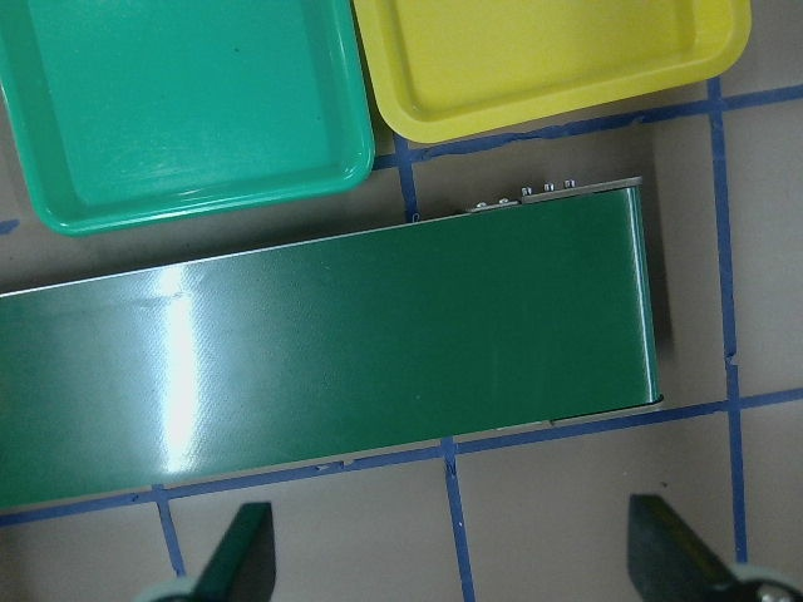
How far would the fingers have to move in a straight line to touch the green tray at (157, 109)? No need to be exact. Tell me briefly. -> From the end effector fingertips to the green tray at (157, 109) it is 15 inches.
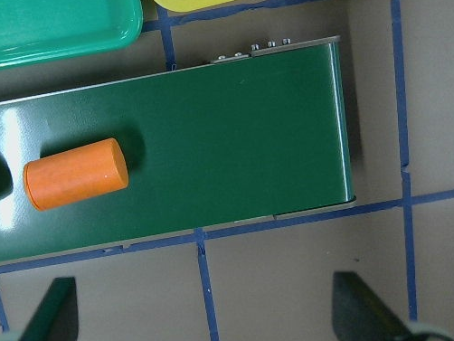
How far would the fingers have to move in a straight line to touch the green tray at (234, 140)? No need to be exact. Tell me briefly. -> From the end effector fingertips to the green tray at (234, 140) it is 9 inches.
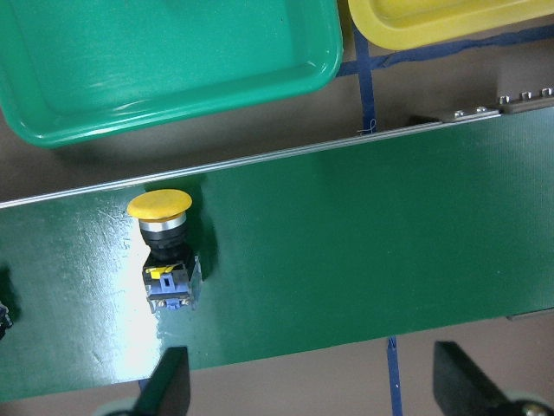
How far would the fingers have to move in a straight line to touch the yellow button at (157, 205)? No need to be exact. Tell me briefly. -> From the end effector fingertips to the yellow button at (157, 205) it is 5 inches.
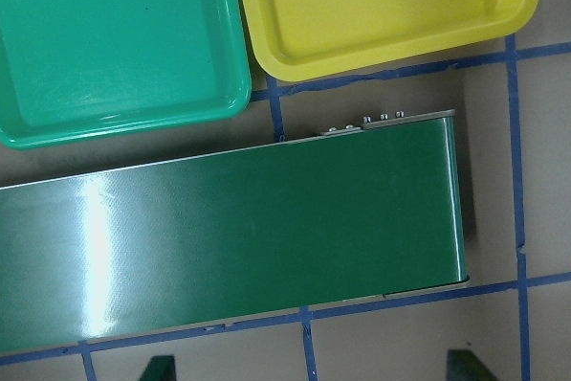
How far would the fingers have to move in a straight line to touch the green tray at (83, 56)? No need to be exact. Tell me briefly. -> From the end effector fingertips to the green tray at (83, 56) it is 15 inches.
